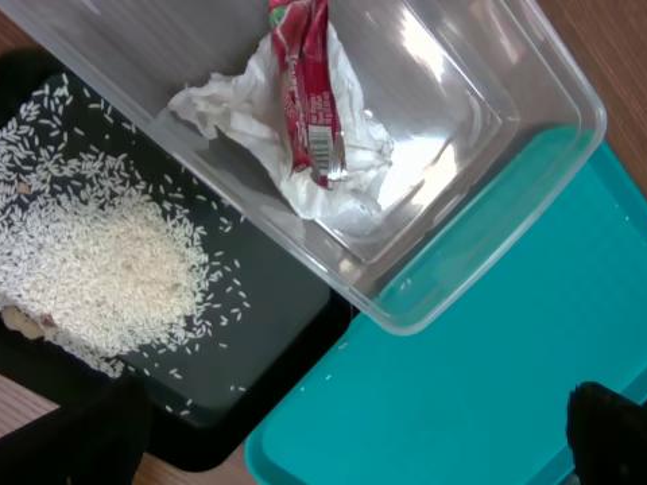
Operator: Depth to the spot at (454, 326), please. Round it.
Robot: Approximately 38 cm.
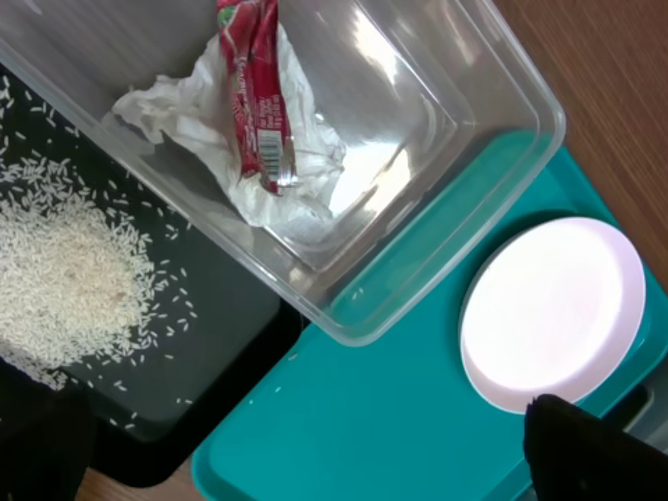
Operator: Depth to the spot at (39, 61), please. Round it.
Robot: Approximately 26 cm.
